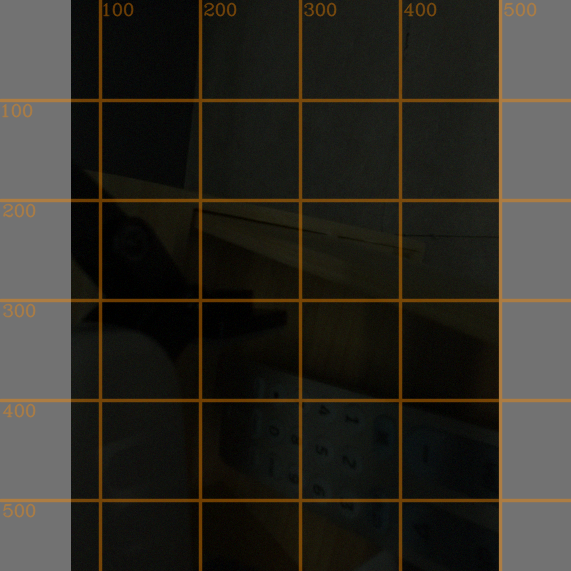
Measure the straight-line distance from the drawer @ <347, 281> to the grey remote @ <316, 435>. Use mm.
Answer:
The distance is about 76 mm.
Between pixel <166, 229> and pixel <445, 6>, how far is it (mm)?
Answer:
Approximately 227 mm.
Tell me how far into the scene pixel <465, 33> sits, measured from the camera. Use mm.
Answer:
243 mm from the camera.
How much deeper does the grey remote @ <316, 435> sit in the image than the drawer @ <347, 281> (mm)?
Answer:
Just about 51 mm.
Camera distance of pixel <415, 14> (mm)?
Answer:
It's roughly 271 mm from the lens.
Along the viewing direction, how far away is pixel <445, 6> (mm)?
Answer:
It's about 254 mm away.
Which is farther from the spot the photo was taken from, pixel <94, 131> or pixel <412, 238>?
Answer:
It's pixel <94, 131>.
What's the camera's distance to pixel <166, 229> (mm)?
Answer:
I'd estimate 157 mm.
